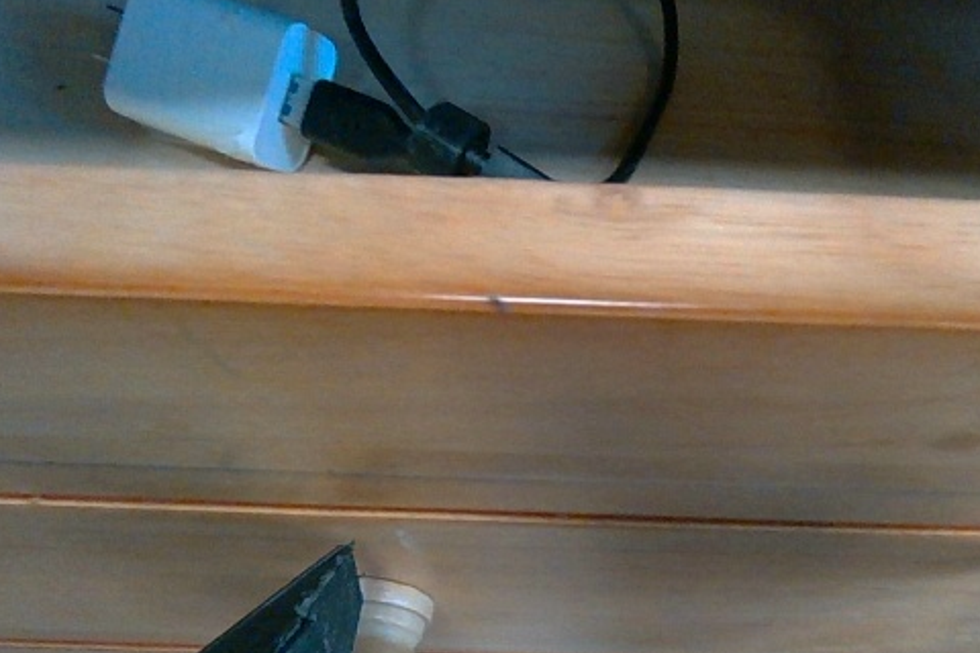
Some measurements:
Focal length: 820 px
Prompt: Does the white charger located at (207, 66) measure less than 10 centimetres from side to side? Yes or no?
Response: yes

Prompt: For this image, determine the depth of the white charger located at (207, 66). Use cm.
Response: Roughly 20.4 centimetres from the viewpoint.

